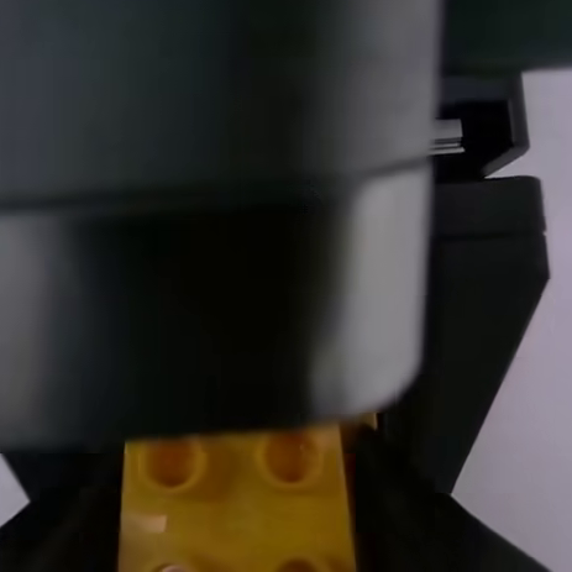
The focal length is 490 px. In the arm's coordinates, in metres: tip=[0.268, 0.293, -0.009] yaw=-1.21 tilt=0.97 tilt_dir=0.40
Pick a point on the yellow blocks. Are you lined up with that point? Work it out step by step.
Yellow blocks: pixel (237, 503)
Where the gripper would land if lowered straight down: (242, 458)
Gap right in the image ~ 0.001 m
Gap up in the image ~ -0.010 m
Image right, in the arm's axes = (cos(yaw), sin(yaw)) = (cos(-1.21), sin(-1.21)) = (0.353, -0.936)
Image up, in the arm's axes = (-sin(yaw), cos(yaw)) = (0.936, 0.353)
Move = gap right * image right + gap up * image up = 0.001 * (0.353, -0.936) + (-0.010) * (0.936, 0.353) = (-0.009, -0.004) m
Target = tip + move = (0.268, 0.293) + (-0.009, -0.004) = (0.259, 0.289) m
Length of the move = sqrt((-0.009)**2 + (-0.004)**2) = 0.010 m
Lined up (within 0.02 m)? 0.010 < 0.02, so yes
